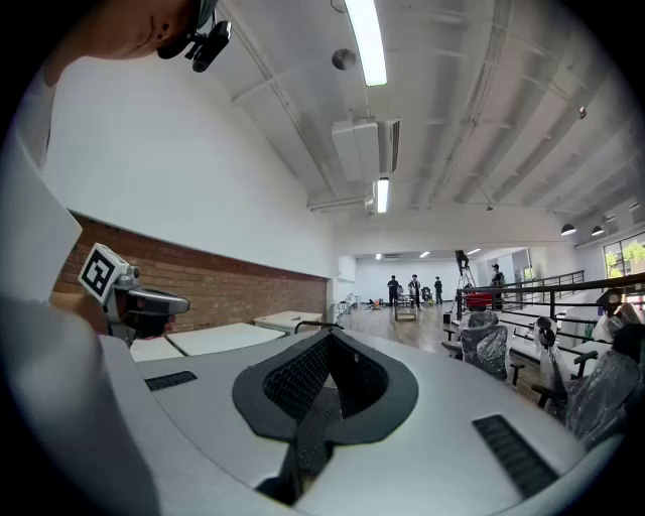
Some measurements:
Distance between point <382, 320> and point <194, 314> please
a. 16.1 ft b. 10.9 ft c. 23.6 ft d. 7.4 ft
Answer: a
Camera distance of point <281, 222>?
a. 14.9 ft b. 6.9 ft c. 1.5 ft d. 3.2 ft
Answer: b
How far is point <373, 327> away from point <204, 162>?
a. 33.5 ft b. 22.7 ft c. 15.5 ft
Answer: c
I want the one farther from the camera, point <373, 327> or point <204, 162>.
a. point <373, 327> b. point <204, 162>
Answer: a
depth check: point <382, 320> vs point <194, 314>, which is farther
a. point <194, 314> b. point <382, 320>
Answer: b
